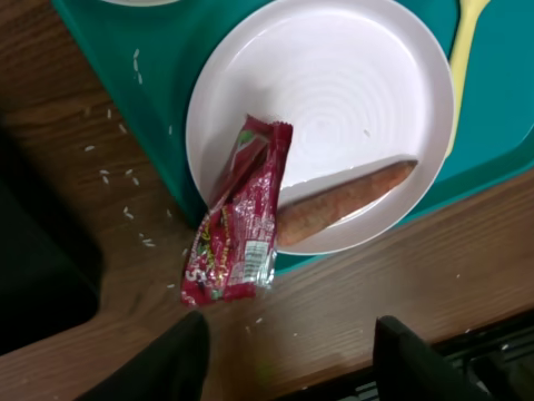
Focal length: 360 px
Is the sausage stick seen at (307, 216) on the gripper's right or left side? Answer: Compared with the jaws, the sausage stick seen at (307, 216) is off to the right.
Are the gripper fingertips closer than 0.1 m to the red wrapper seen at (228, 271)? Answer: no
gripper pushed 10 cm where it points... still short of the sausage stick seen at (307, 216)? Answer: yes
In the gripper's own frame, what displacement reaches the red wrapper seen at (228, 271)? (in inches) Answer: Using the gripper's own axes, the move from the fingertips to the red wrapper seen at (228, 271) is 1.7 in to the left, 3.1 in down and 5.1 in forward.
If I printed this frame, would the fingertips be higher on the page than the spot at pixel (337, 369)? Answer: Yes.
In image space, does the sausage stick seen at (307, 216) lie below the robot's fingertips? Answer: No.
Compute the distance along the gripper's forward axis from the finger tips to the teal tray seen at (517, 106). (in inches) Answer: The remaining forward travel before the fingers are even with the teal tray seen at (517, 106) is 8.7 in.
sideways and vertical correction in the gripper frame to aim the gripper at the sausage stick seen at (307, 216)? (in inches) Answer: Aligning the claw with the sausage stick seen at (307, 216) in gripper coordinates takes 0.5 in to the right and 2.3 in down.
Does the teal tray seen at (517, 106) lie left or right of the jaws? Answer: Measured against the claw, the teal tray seen at (517, 106) lies right.
